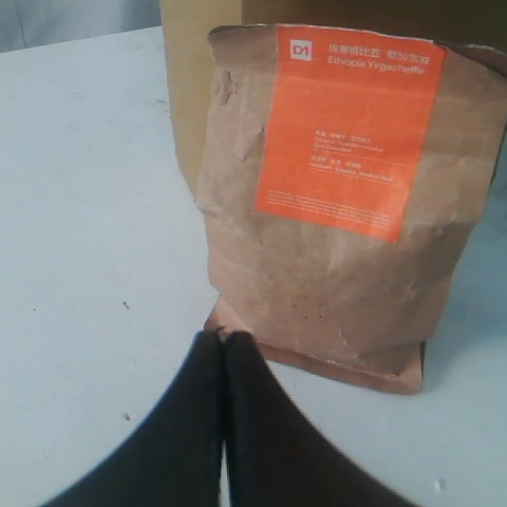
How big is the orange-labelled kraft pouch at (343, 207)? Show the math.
True span ~ 18.1 cm
Edge pixels: (321, 373), (368, 32)
Span in the image = sqrt((368 - 321)**2 + (373 - 32)**2) = 344 px
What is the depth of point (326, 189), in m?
0.25
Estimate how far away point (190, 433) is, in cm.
7.6
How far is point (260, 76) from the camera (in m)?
0.26
